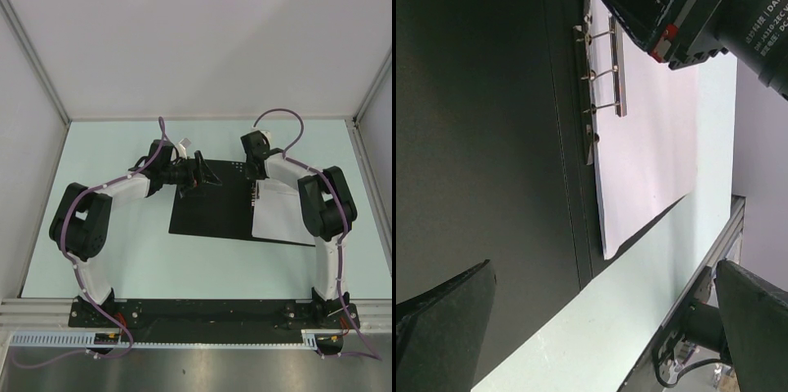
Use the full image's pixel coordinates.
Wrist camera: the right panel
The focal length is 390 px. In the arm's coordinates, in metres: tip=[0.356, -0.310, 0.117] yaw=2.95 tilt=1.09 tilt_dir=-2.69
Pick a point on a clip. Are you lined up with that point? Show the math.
Clip: at (620, 82)
Going straight down, the gripper lands at: (439, 223)
Error right in the picture ≈ 0.181 m
Error up in the picture ≈ 0.075 m
Picture right, in the arm's axes = (cos(yaw), sin(yaw)) = (cos(2.95), sin(2.95)) = (-0.982, 0.190)
Picture up, in the arm's axes = (-sin(yaw), cos(yaw)) = (-0.190, -0.982)
Move = error right × picture right + error up × picture up = 0.181 × (-0.982, 0.190) + 0.075 × (-0.190, -0.982) = (-0.192, -0.039) m
New position = tip + move = (0.356, -0.310) + (-0.192, -0.039) = (0.164, -0.349) m
Distance to move = √((-0.192)² + (-0.039)²) = 0.196 m
Lined up (within 0.02 m)? 0.196 ≥ 0.02, so no
